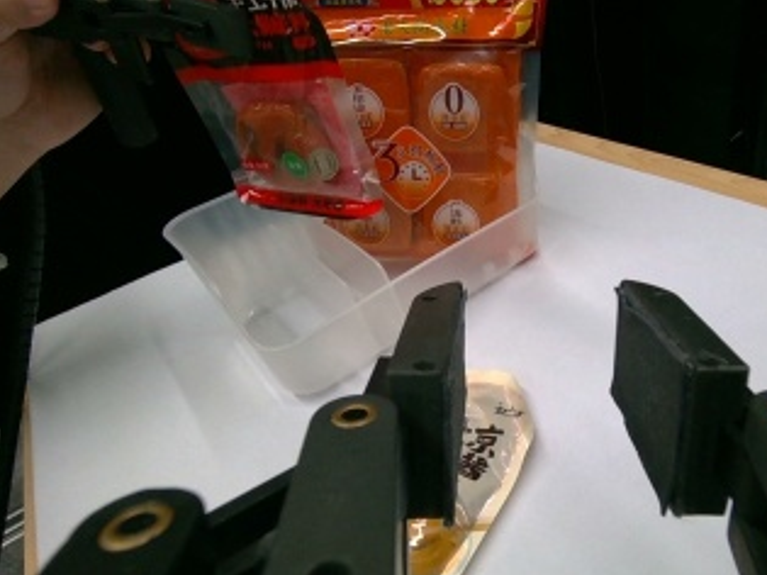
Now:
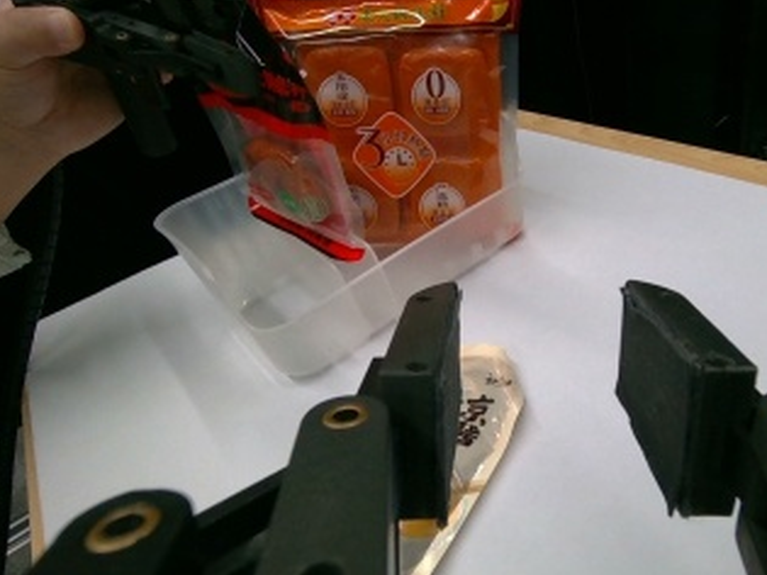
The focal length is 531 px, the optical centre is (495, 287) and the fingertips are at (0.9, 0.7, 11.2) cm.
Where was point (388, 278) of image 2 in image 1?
[397, 296]
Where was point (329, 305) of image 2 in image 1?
[338, 323]
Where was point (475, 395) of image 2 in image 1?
[484, 424]
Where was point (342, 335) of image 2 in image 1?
[349, 353]
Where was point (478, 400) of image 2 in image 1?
[487, 430]
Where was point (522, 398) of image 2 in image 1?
[532, 429]
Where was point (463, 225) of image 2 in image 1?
[477, 244]
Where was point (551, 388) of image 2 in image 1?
[562, 418]
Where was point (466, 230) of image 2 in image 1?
[479, 249]
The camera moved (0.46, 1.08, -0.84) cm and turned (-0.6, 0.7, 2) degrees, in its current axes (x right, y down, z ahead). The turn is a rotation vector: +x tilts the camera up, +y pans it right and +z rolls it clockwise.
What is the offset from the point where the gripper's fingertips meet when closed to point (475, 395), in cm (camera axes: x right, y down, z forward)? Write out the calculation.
Match in image 1: (484, 424)
Lens distortion: small
Corrected for the turn = (484, 424) rotated by (0.6, -0.7, -2) degrees = (482, 419)
Shift in y = 419 - 395 = 24 px
Pixels from centre = 419 - 287 = 132 px
Depth = (focal length * move down - pixels from centre * move ahead) / shift = (531 * 1.08 - 132 * (-0.84)) / 24 = (573.48 - (-110.88)) / 24 = 684.36 / 24 = 28.5 cm
Right of the camera = (x - centre x) * depth / focal length = (475 - 495) * 28.5 / 531 = -1.1 cm
Down from the camera = (y - centre y) * depth / focal length = (395 - 287) * 28.5 / 531 = 5.8 cm
From the fingertips = (right, down, depth) - fingertips = (-1.1, 5.8, 28.5) - (0.9, 0.7, 11.2) = (-2.0, 5.1, 17.3) cm
Would closing now pinch that exact spot? no
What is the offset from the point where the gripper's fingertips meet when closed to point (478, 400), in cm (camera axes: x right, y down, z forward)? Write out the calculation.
Match in image 1: (487, 430)
Lens distortion: small
Corrected for the turn = (487, 430) rotated by (0.6, -0.7, -2) degrees = (485, 424)
Shift in y = 424 - 400 = 24 px
Pixels from centre = 424 - 287 = 137 px
Depth = (focal length * move down - pixels from centre * move ahead) / shift = (531 * 1.08 - 137 * (-0.84)) / 24 = (573.48 - (-115.08)) / 24 = 688.56 / 24 = 28.7 cm
Right of the camera = (x - centre x) * depth / focal length = (478 - 495) * 28.7 / 531 = -0.9 cm
Down from the camera = (y - centre y) * depth / focal length = (400 - 287) * 28.7 / 531 = 6.1 cm
From the fingertips = (right, down, depth) - fingertips = (-0.9, 6.1, 28.7) - (0.9, 0.7, 11.2) = (-1.8, 5.4, 17.5) cm
Would closing now pinch that exact spot? no
